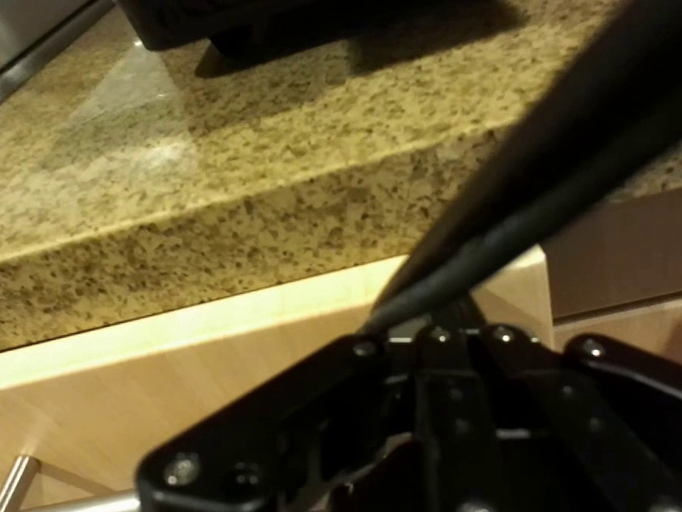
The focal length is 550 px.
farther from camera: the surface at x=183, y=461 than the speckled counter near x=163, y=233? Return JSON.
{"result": false}
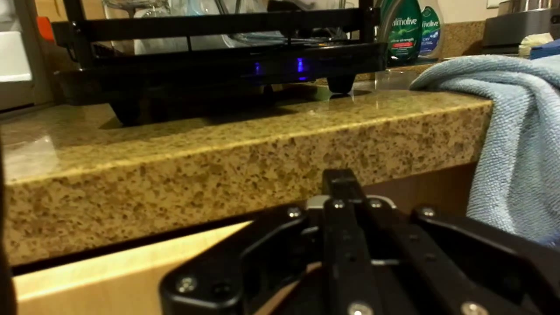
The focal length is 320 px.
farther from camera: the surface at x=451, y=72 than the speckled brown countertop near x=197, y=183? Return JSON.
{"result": true}
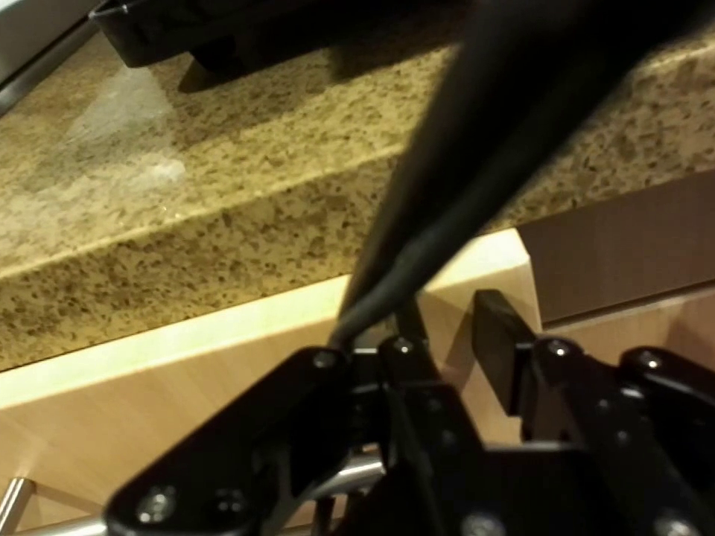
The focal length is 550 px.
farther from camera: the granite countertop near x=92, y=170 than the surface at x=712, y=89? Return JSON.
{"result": true}
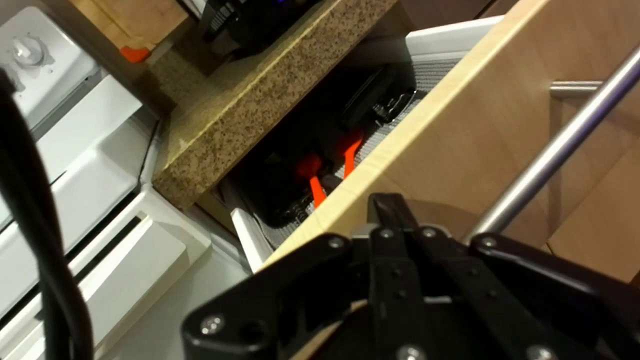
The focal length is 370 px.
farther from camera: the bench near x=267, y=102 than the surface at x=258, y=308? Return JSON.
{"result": true}
